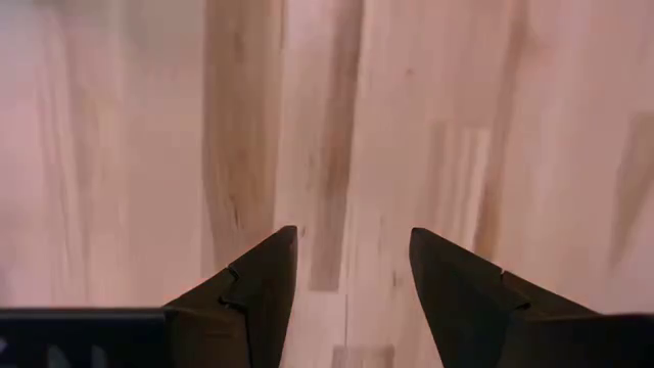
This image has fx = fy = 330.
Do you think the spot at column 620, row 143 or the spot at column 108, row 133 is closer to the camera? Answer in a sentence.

Of the spot at column 108, row 133 and the spot at column 620, row 143, the one nearer the lens is the spot at column 108, row 133.

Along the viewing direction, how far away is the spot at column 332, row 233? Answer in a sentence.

The camera sees the spot at column 332, row 233 at a depth of 20.5 cm.

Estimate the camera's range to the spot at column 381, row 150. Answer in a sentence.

Measured from the camera, the spot at column 381, row 150 is 20.0 cm away.

